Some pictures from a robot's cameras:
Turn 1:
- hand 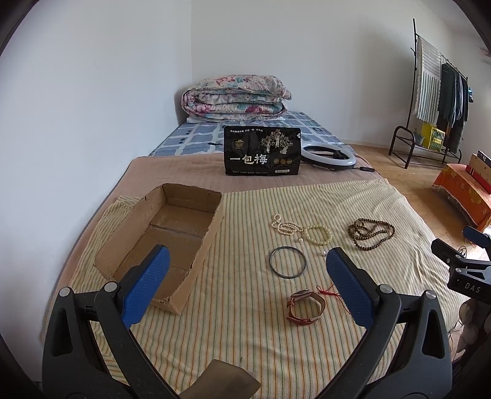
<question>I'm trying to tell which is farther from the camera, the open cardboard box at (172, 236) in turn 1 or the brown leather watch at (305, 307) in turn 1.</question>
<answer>open cardboard box</answer>
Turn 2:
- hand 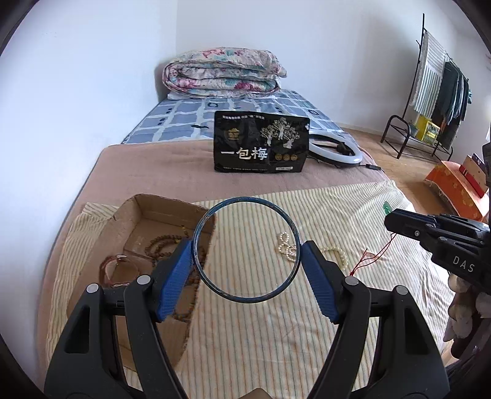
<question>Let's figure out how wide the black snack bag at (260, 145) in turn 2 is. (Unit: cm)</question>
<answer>14.8</answer>
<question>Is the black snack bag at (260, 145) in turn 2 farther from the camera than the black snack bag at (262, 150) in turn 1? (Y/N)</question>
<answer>N</answer>
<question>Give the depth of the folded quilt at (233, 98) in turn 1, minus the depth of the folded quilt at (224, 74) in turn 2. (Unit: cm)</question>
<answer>20.5</answer>
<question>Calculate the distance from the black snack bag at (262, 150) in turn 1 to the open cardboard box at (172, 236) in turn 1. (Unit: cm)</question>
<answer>35.6</answer>
